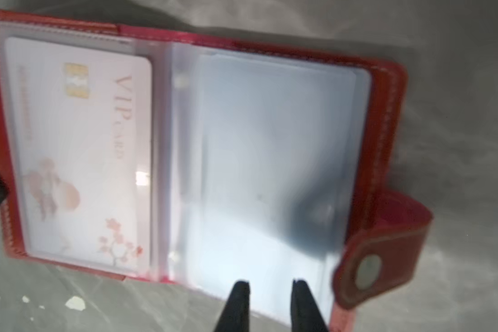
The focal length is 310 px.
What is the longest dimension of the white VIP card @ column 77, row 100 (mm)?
87 mm
